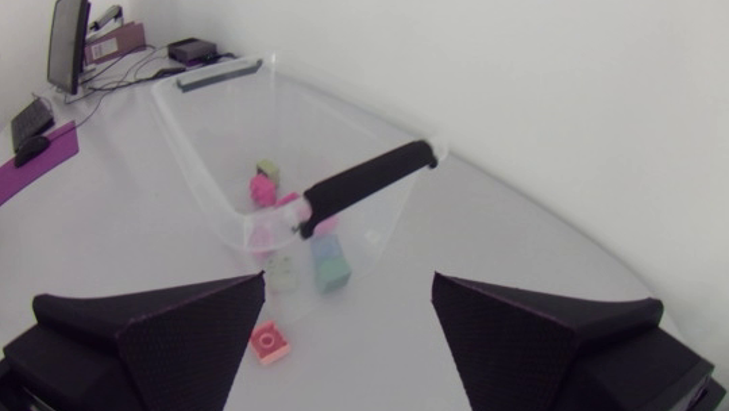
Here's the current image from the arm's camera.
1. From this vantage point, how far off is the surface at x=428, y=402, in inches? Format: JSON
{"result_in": 9.6}
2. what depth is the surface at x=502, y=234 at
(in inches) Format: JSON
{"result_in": 16.5}
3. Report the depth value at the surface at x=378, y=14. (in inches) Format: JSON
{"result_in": 20.2}
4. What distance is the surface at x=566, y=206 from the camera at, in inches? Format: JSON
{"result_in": 18.1}
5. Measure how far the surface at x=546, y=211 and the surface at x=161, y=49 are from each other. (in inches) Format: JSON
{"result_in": 61.0}
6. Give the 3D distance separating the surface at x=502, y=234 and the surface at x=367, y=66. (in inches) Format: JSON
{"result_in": 16.8}
